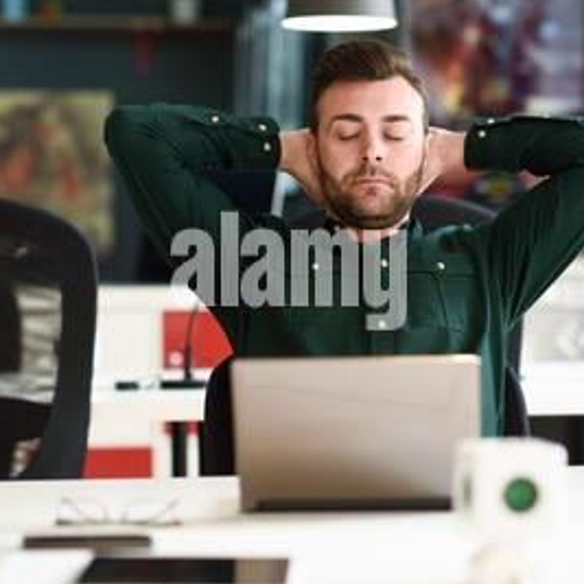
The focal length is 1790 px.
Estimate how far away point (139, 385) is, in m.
3.969
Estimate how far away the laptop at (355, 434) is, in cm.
207.2
